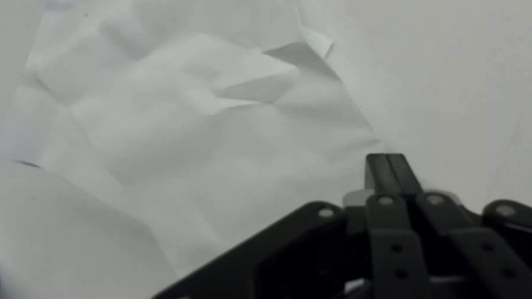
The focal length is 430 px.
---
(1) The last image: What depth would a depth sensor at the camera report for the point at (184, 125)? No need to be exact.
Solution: Estimated at 206 millimetres.
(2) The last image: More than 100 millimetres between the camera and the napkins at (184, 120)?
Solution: Yes.
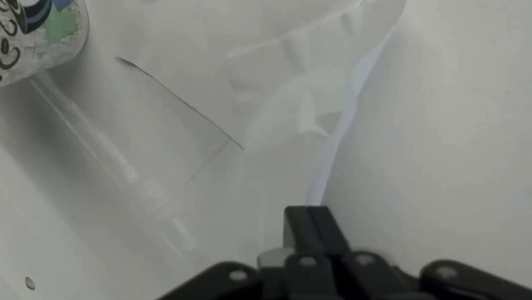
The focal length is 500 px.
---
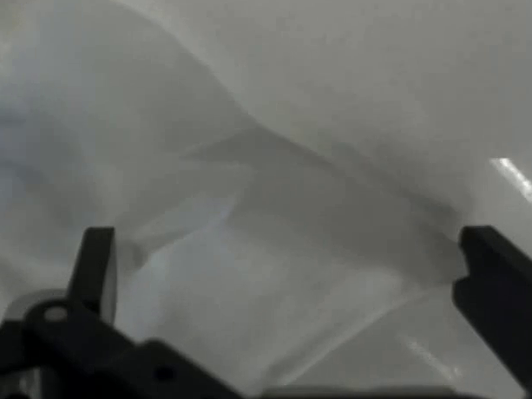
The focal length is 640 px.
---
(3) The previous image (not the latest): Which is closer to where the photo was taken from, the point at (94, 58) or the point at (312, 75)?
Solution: the point at (312, 75)
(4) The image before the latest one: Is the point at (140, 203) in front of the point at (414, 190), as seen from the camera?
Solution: No.
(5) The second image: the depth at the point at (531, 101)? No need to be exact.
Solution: I'd estimate 237 millimetres.
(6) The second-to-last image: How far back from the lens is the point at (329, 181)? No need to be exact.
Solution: It's 290 millimetres away.
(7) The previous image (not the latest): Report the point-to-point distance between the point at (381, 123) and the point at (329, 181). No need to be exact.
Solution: Somewhere around 45 millimetres.
